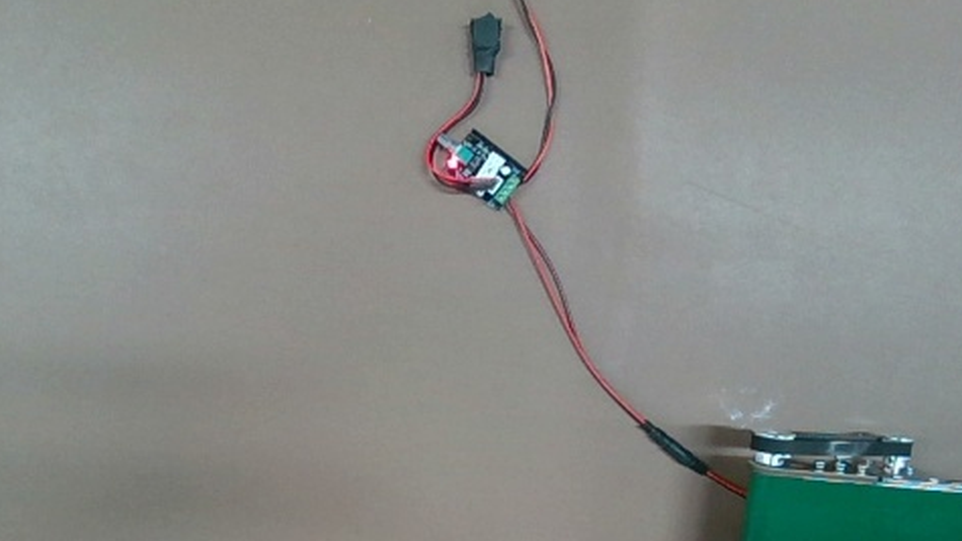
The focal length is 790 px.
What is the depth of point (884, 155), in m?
0.554
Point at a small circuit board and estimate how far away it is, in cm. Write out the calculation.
Position in the image: (476, 161)
Opposite edges: (456, 148), (513, 191)
Size in the image = sqrt((513 - 456)**2 + (191 - 148)**2) = 71 px
Physical size ~ 4.9 cm
Distance from the camera = focal length * physical size / size in the image = 790 * 4.9 / 71 = 54.5 cm
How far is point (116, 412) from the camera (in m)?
0.587
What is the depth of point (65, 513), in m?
0.599
